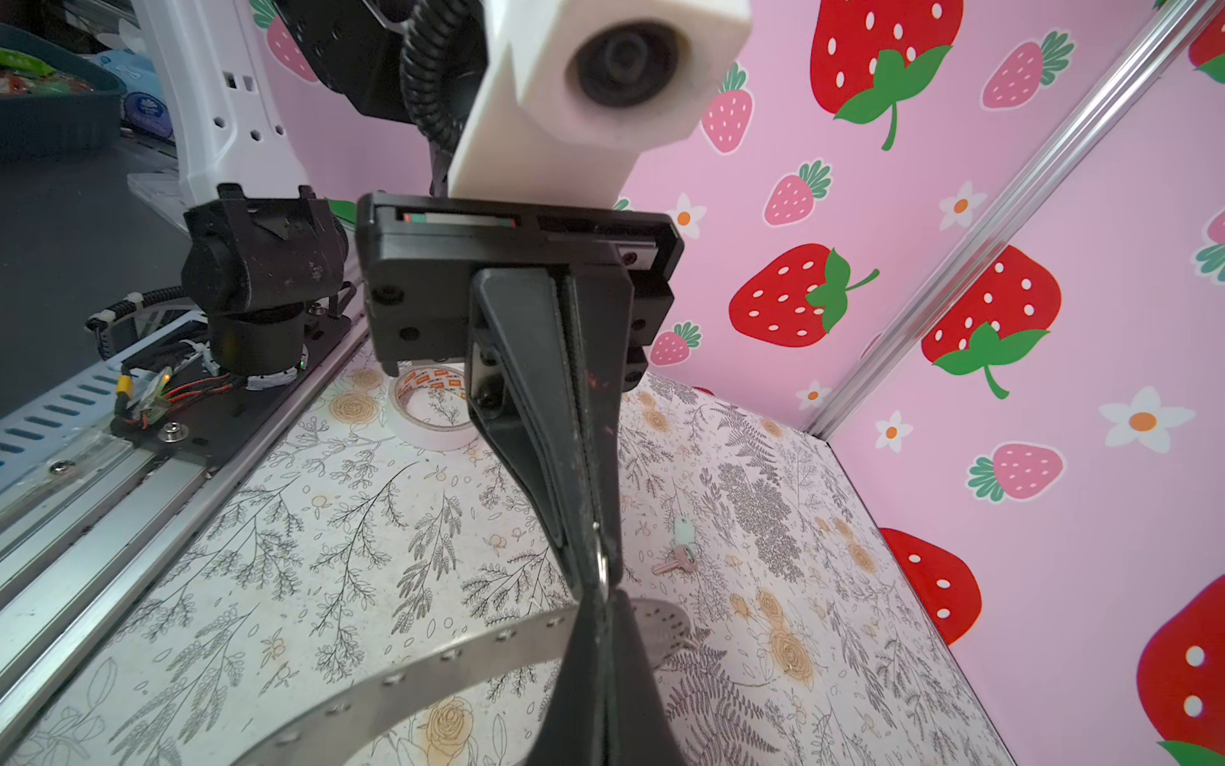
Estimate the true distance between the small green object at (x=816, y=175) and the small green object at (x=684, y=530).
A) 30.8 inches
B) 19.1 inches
B
